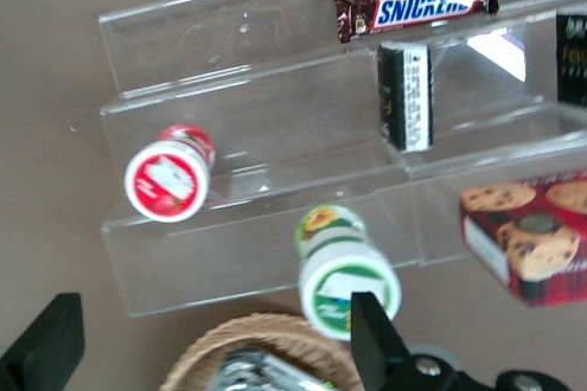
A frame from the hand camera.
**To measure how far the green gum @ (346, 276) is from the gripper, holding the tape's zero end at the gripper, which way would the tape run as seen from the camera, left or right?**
right

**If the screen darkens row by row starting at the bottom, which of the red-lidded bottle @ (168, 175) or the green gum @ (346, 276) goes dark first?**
the green gum

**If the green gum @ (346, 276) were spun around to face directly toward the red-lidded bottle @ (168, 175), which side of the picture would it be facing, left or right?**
left

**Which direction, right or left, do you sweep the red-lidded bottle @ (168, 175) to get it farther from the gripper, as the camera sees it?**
left

